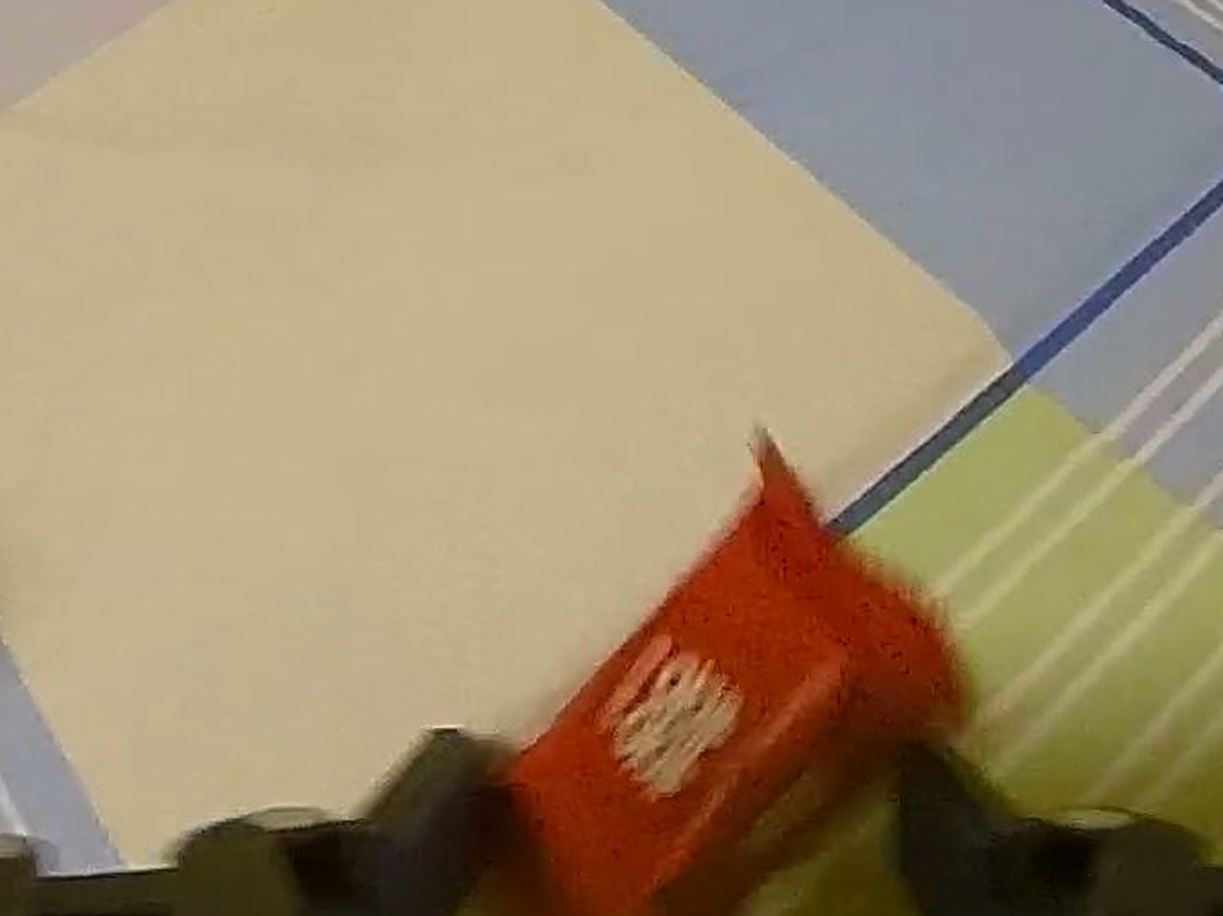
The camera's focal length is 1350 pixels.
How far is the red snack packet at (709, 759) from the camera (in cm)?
16.0
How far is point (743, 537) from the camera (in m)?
0.157
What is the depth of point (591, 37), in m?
0.237
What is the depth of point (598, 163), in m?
0.220
